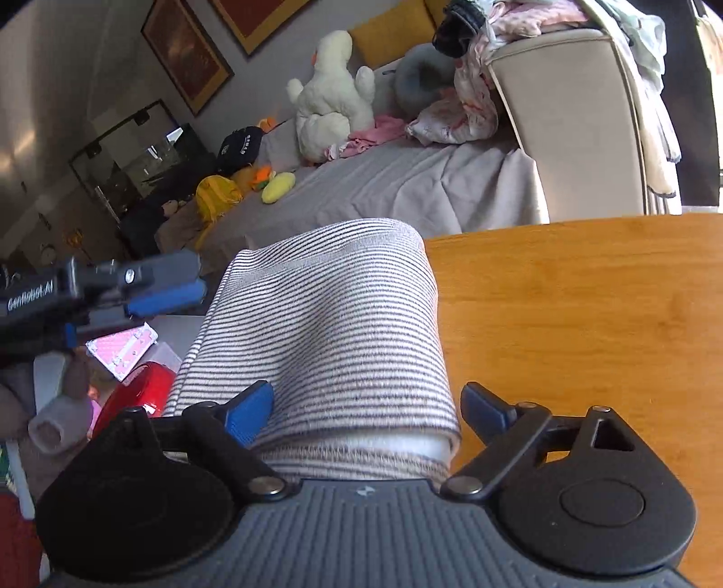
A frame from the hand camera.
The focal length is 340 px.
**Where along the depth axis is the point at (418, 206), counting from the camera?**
~28.5 inches.

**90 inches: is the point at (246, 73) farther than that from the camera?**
No.

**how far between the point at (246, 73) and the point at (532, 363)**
~86.9 inches.

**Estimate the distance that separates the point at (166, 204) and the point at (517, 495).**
~102.0 inches.

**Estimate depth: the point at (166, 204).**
~80.3 inches.

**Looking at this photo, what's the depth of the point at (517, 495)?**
~2.0 inches.

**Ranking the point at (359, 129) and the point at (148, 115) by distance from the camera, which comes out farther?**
The point at (148, 115).

